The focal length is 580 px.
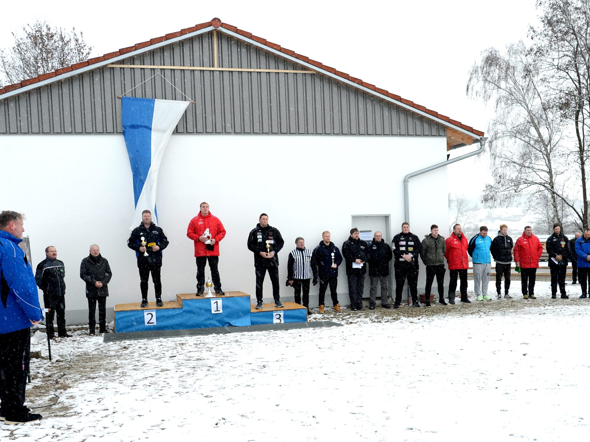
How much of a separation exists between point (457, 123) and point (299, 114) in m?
3.45

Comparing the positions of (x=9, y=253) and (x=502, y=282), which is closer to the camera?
(x=9, y=253)

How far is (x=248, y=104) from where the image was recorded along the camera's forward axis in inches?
461

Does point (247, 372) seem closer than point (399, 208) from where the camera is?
Yes

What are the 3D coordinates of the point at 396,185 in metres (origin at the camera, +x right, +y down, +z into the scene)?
(2.19, -0.77, 12.32)

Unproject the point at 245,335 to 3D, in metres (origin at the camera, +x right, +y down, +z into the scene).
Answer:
(-0.77, 1.79, 9.15)

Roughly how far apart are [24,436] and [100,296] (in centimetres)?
572

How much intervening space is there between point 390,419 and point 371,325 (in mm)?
5123

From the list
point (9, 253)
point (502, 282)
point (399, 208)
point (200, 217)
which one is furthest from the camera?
point (502, 282)

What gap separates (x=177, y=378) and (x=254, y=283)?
559 cm

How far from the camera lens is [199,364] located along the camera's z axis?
688cm

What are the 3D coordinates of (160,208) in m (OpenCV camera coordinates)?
(-2.54, -0.23, 11.29)

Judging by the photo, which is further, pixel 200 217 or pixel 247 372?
pixel 200 217

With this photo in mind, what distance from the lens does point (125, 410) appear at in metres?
4.97

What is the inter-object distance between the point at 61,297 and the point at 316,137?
5.64 meters

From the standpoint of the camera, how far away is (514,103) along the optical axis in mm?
26214

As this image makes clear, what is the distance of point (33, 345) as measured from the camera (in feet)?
28.2

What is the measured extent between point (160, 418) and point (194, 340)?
160 inches

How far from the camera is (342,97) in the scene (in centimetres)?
1213

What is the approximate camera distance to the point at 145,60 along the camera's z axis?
447 inches

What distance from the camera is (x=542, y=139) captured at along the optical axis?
2586 cm

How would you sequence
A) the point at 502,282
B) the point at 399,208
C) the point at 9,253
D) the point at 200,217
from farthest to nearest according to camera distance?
the point at 502,282
the point at 399,208
the point at 200,217
the point at 9,253

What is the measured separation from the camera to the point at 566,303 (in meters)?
11.6
